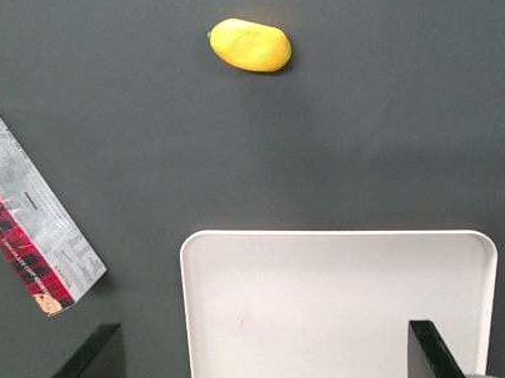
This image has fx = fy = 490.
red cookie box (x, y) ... 10,210
